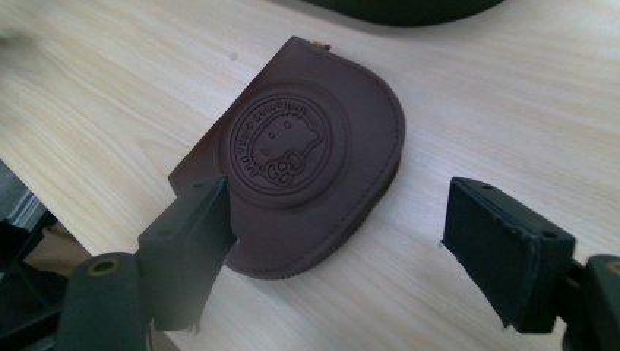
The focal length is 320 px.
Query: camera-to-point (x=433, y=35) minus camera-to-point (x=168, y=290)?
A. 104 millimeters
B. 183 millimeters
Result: A
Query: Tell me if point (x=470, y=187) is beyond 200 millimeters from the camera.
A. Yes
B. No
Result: B
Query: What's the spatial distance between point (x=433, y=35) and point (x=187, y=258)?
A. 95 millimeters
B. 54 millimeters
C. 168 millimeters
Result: C
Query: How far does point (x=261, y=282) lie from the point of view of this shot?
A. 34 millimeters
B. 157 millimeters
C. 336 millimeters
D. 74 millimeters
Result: B
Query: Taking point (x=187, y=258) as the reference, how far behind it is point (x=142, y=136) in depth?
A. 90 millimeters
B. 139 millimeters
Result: B
